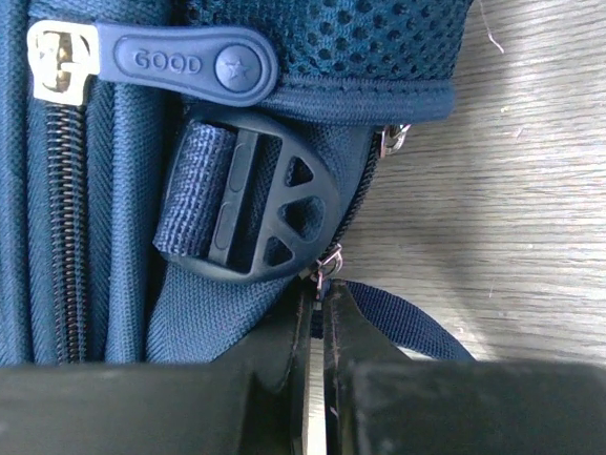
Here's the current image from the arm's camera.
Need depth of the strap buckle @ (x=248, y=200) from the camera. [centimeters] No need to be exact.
10
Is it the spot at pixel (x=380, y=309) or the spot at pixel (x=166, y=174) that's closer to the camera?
spot at pixel (x=166, y=174)
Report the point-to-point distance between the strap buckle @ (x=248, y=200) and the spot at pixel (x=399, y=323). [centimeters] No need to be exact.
7
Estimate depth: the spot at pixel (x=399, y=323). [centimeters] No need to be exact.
14
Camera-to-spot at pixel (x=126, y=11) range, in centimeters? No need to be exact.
8
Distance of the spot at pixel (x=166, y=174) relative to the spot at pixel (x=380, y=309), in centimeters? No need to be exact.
8
